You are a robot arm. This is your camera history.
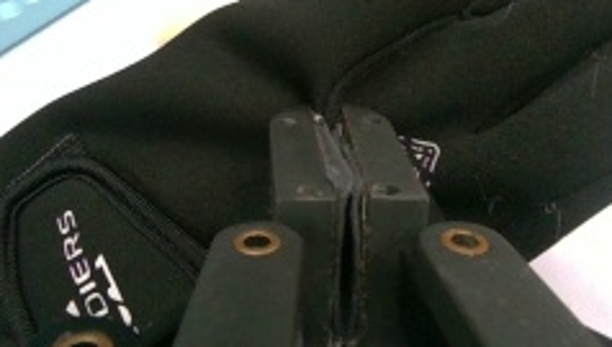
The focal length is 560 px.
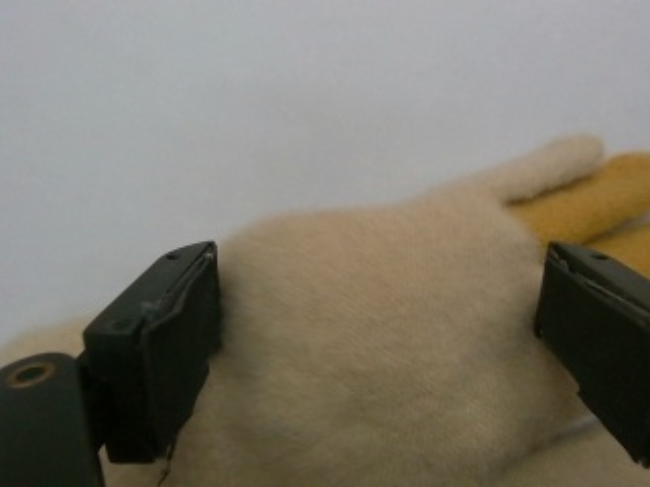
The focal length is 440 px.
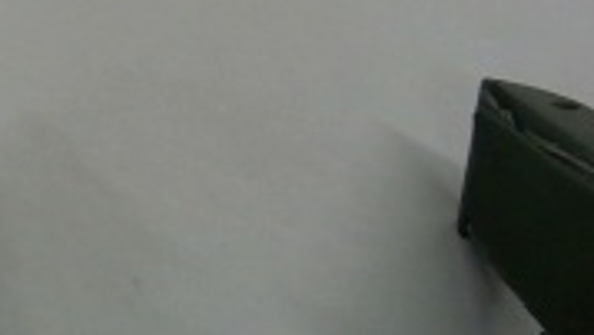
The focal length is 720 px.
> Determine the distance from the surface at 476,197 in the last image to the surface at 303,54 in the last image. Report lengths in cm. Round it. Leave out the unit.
4
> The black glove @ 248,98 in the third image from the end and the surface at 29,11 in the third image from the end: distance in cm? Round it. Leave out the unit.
17
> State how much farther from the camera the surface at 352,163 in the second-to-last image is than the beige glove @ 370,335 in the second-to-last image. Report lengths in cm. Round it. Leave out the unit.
6
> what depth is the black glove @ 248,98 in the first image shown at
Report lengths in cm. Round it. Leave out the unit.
16
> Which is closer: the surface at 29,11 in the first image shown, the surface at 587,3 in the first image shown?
surface at 587,3 in the first image shown
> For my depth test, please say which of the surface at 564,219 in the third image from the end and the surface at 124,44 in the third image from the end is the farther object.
surface at 124,44 in the third image from the end
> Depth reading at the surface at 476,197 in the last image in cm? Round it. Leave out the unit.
10
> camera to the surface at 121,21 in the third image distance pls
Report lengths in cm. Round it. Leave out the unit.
12
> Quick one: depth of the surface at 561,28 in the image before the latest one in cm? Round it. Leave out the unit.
19
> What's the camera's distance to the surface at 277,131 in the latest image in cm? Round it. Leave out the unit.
11
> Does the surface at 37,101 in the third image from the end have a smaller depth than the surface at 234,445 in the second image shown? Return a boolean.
False
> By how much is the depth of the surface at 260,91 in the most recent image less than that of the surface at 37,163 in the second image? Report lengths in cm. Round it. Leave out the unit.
4
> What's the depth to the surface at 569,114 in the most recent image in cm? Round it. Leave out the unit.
9
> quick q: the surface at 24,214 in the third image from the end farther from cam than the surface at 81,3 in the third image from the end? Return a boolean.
False
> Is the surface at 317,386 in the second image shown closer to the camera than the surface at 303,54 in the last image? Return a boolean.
True
